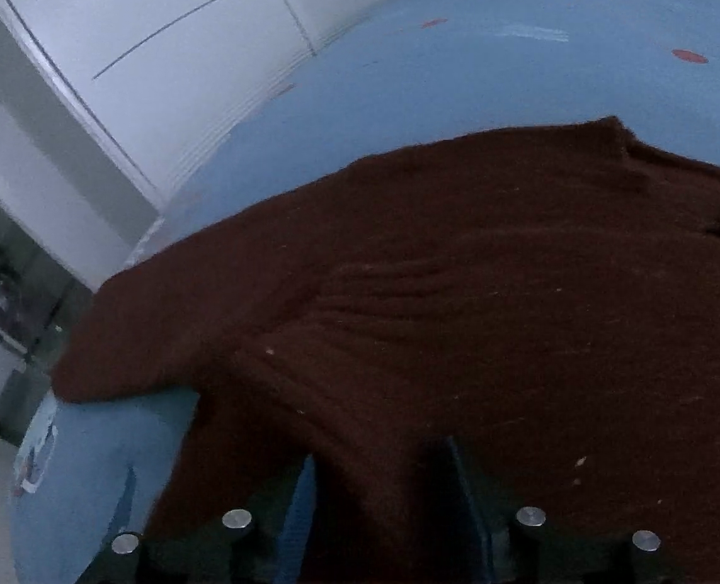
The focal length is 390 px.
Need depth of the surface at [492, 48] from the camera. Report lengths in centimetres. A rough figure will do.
33 cm
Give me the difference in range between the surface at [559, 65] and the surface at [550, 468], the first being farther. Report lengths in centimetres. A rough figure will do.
17 cm
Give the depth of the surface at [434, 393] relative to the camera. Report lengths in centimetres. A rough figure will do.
13 cm
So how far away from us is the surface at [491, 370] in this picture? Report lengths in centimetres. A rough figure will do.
12 cm
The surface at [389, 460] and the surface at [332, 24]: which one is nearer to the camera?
the surface at [389, 460]
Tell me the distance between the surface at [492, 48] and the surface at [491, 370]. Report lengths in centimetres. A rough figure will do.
36 cm
